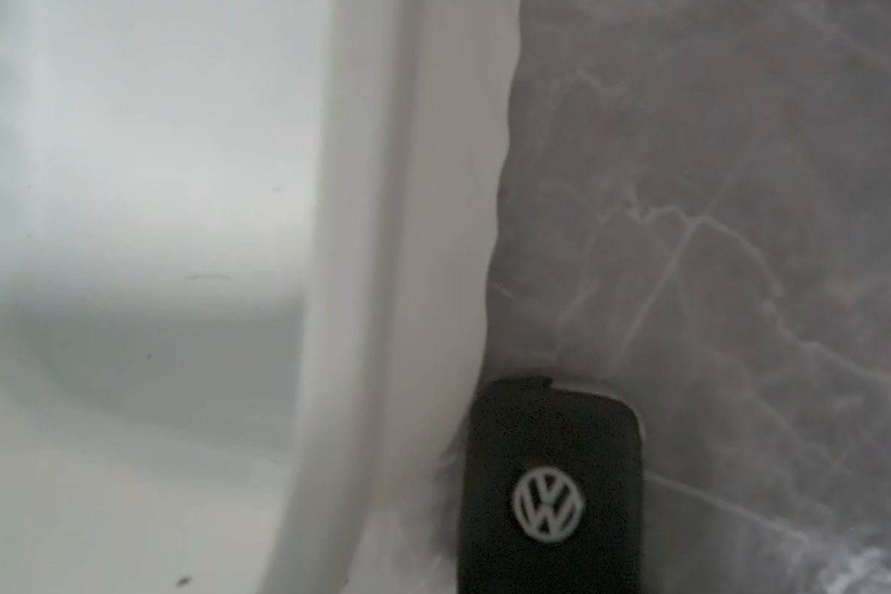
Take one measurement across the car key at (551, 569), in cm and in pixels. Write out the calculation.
Actual size ≈ 3.2 cm
Edge pixels: (457, 565), (638, 573)
Size in the image = sqrt((638 - 457)^2 + (573 - 565)^2) = 181 px
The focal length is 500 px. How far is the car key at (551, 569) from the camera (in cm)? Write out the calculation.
Depth = focal length * actual size / size in the image = 500 * 3.2 / 181 = 8.8 cm
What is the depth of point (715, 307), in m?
0.093
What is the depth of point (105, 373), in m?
0.127
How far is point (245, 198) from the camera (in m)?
0.117
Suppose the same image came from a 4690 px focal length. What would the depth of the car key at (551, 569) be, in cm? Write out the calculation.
Depth = focal length * actual size / size in the image = 4690 * 3.2 / 181 = 82.9 cm
